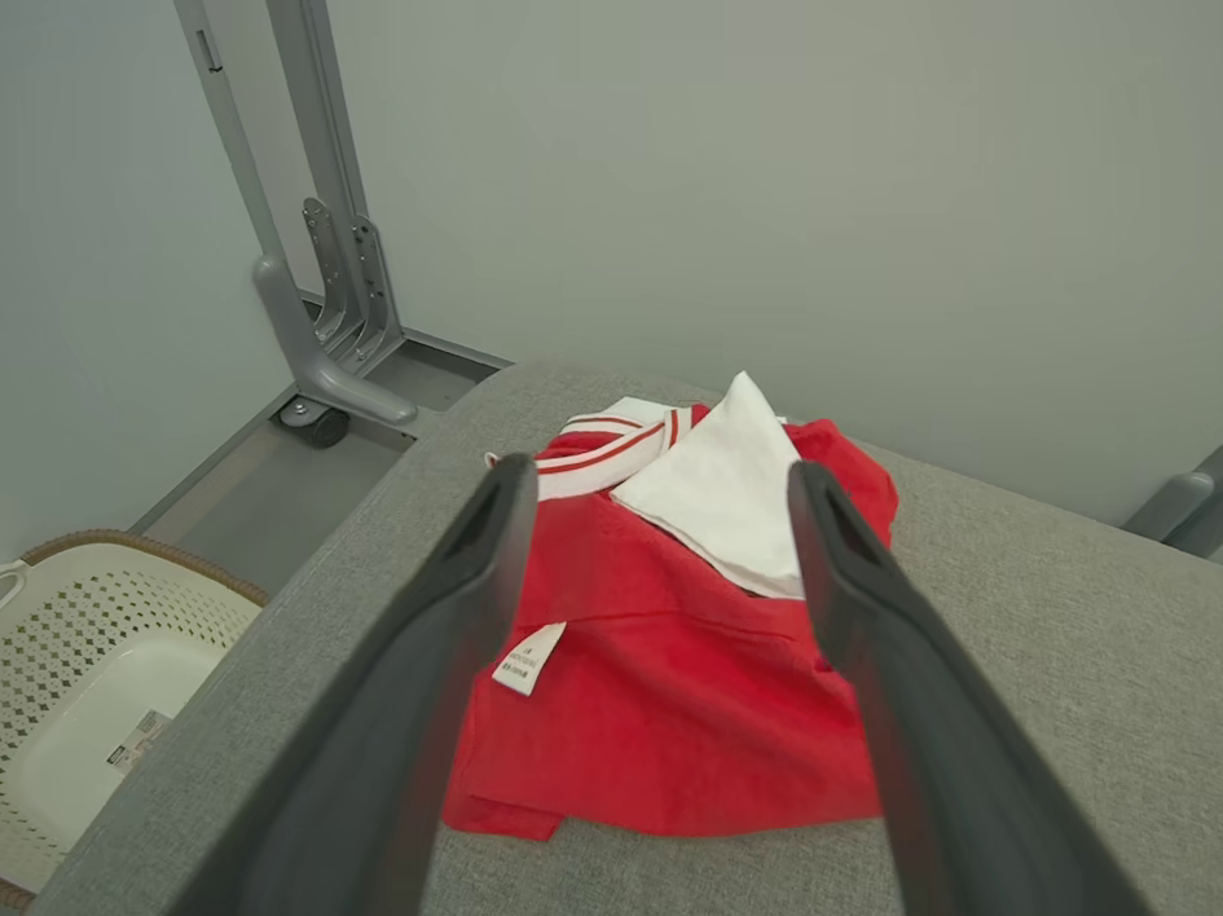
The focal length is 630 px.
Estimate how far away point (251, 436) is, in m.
0.768
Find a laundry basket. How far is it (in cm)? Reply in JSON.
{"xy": [33, 699], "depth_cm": 50.8}
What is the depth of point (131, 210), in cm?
48.1
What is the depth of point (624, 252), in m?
0.602
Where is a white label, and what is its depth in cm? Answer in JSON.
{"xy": [527, 657], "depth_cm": 26.2}
